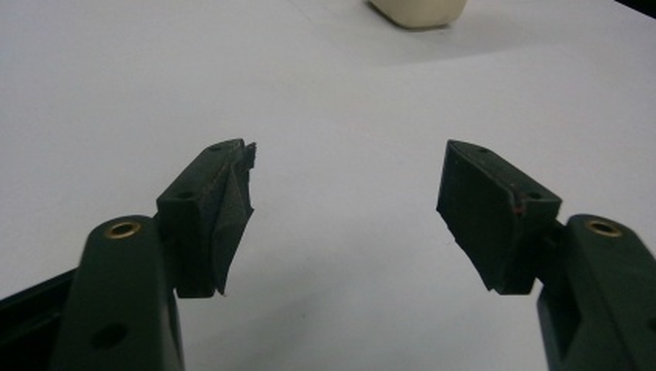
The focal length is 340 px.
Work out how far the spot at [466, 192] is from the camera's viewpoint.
Maybe 95 mm.

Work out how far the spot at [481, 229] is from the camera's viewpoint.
Maybe 89 mm.

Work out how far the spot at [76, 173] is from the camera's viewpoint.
Maybe 152 mm.

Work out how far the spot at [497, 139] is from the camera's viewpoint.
Maybe 226 mm.

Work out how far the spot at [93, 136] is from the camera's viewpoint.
Maybe 168 mm.

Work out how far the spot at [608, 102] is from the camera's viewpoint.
Maybe 292 mm.

